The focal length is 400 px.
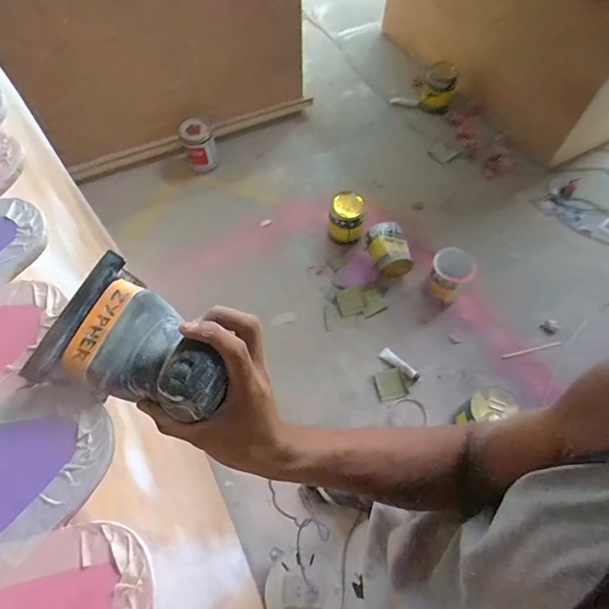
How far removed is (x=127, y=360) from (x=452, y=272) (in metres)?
1.586

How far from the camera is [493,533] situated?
1.001 ft

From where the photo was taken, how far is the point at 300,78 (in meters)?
2.275

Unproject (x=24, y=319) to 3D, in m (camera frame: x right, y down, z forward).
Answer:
(-0.233, 0.013, 0.331)

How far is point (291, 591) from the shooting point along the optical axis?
1203 mm

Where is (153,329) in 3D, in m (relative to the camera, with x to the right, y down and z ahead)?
(-0.118, 0.019, 0.310)

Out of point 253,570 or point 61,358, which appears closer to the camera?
point 61,358

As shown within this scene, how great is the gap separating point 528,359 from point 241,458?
1.680 m

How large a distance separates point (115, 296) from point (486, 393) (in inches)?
52.91

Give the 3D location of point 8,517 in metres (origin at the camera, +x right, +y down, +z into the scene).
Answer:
(-0.196, 0.141, 0.264)

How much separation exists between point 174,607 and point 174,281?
1.747 m

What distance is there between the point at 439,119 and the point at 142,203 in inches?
69.11

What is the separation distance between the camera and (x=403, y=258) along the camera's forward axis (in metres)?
1.742

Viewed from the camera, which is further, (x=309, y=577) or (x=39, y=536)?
(x=309, y=577)

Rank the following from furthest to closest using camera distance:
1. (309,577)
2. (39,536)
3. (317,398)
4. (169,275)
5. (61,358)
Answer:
(169,275), (317,398), (309,577), (61,358), (39,536)

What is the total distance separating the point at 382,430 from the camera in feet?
1.419

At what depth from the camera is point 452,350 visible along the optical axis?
1677 mm

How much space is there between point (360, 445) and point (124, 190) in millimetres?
2213

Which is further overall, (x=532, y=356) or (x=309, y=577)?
(x=532, y=356)

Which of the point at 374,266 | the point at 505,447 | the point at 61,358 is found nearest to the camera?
the point at 61,358

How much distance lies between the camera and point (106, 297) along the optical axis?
309mm

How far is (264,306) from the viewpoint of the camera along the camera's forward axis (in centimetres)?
201.4

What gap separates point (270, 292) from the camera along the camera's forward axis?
6.476 feet
